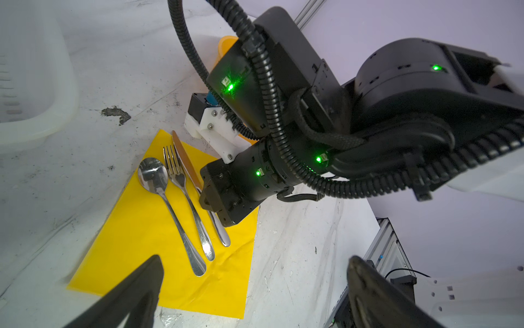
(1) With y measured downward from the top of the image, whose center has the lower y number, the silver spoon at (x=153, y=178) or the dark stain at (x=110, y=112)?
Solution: the dark stain
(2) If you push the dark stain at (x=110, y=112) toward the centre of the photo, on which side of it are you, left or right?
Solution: left
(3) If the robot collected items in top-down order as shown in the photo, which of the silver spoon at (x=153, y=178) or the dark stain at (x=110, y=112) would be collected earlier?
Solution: the dark stain
